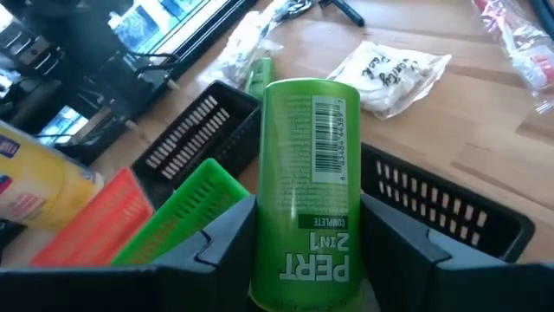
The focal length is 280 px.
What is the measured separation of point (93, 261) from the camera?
1.129ft

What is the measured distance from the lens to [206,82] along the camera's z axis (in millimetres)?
478

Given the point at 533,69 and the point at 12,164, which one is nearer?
the point at 533,69

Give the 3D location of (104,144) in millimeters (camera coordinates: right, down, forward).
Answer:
(-330, -22, 513)

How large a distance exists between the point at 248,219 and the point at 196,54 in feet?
1.772

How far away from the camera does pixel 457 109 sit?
9.47 inches

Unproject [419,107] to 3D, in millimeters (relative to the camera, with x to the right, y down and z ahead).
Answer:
(127, -45, 260)

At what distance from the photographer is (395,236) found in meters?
0.073

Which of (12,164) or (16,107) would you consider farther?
(16,107)

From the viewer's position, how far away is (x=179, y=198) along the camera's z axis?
26.4 cm

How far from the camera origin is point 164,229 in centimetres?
26.6

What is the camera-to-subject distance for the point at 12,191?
1.130 ft

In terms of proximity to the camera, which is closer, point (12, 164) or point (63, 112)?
point (12, 164)

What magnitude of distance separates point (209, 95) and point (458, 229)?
0.301 meters

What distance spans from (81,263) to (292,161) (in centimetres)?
37.2

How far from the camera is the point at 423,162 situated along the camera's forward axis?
22.9 centimetres

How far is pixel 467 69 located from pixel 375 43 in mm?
96
